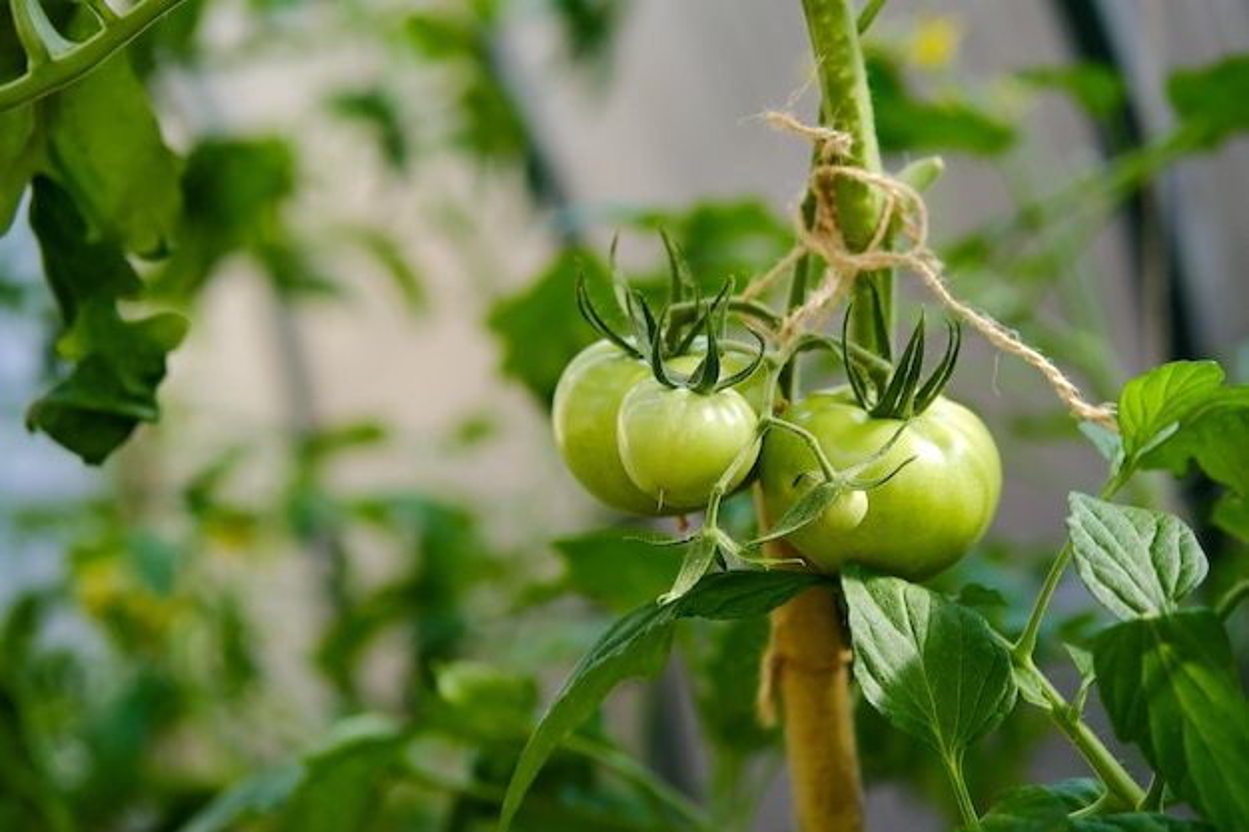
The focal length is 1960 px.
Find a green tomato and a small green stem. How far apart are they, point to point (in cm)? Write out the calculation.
Green tomato: pixel (898, 505), depth ≈ 50.4 cm
Small green stem: pixel (1056, 577), depth ≈ 51.4 cm
Offset in the image plane ≈ 4.7 cm
Depth offset = 51.4 - 50.4 = 1.0 cm
Straight-line distance = √(offset in the image plane² + depth offset²) = √(4.7² + 1.0²) = 4.8 cm
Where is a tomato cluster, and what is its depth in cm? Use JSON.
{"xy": [721, 433], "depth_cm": 49.5}
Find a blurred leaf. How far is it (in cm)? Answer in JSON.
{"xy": [96, 336], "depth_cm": 60.9}
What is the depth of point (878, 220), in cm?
53.9
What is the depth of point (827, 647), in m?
0.561
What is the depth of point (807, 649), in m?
0.560
